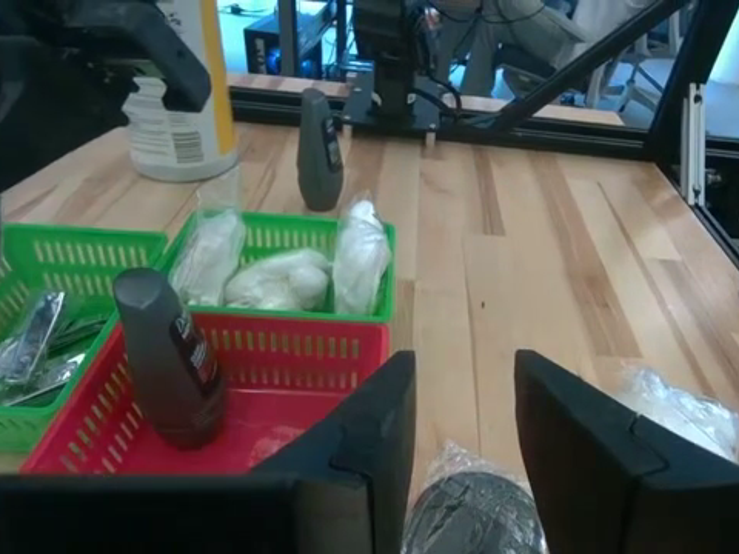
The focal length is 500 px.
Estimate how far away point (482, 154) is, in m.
0.637
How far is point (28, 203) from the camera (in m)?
0.454
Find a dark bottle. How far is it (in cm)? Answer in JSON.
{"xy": [179, 385], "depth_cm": 24.4}
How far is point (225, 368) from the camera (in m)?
0.311
